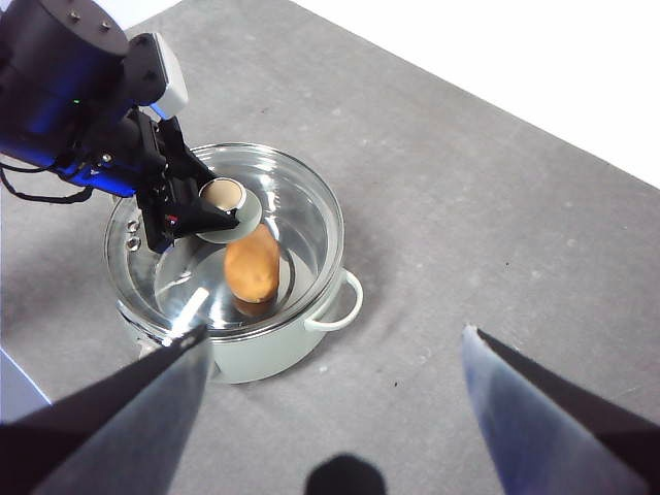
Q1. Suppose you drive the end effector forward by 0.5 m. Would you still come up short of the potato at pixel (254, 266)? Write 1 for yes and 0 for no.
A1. 0

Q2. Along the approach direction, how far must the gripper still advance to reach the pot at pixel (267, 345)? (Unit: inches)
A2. About 10.5 in

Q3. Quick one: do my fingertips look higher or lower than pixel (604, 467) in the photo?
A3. Higher

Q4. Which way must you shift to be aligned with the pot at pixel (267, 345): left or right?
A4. Left

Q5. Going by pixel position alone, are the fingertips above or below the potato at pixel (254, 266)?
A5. Below

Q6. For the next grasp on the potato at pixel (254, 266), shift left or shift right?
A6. Left

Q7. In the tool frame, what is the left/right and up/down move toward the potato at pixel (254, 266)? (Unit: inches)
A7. 3.5 in to the left, 4.9 in down

